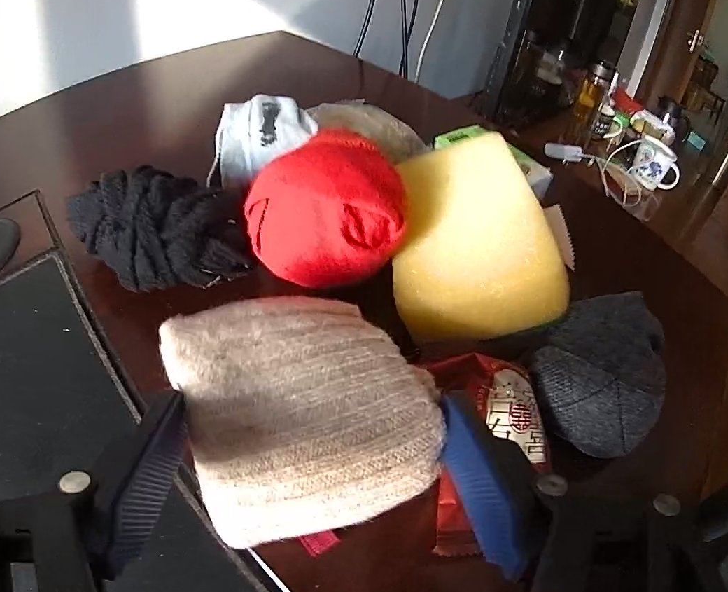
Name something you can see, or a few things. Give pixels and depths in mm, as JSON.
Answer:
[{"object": "red sock ball", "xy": [325, 207], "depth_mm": 155}, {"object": "yellow sponge", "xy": [475, 242], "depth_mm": 174}, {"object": "beige knitted sock roll", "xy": [300, 431], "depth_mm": 106}, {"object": "white sock", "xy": [258, 137], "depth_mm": 210}, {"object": "red snack packet", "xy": [514, 417], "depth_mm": 139}]

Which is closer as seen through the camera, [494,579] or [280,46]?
[494,579]

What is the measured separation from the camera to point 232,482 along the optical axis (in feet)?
0.32

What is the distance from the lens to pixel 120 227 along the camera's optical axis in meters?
0.15

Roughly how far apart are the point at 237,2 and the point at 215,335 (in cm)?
47.9

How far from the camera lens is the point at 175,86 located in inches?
13.39

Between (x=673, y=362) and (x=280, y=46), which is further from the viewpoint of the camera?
(x=280, y=46)

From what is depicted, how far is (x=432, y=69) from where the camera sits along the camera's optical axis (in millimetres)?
779

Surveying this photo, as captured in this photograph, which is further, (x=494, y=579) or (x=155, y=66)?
(x=155, y=66)

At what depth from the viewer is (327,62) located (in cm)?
41.3

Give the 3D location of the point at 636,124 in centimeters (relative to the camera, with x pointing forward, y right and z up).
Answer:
(93.2, 75.9, 44.9)

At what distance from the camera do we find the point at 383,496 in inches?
4.11

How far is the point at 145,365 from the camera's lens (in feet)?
0.53

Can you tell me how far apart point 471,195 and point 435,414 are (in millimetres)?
115

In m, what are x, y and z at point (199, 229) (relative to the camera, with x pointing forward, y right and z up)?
(0.158, -0.064, 0.026)

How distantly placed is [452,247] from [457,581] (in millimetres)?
130

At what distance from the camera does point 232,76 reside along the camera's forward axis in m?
0.36

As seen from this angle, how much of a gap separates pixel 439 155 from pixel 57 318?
0.685 feet
